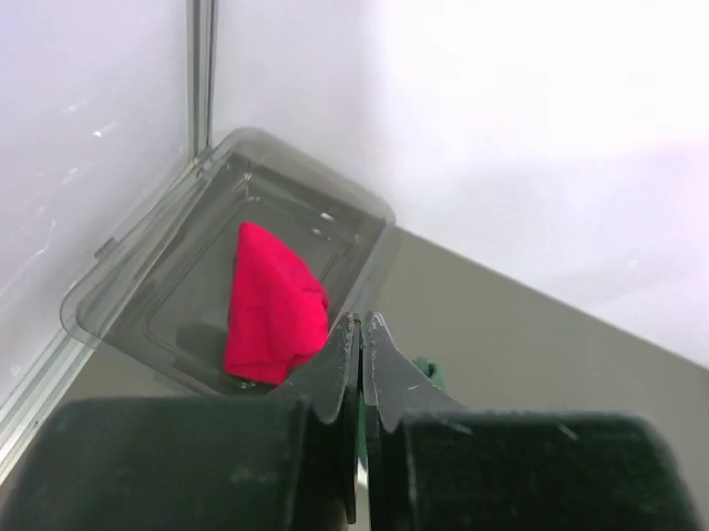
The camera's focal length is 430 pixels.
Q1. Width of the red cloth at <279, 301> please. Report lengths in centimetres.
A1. About 14.1 cm

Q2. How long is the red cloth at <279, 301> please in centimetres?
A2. About 19.9 cm

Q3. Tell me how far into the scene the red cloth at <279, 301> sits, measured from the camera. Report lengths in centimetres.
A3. About 57.6 cm

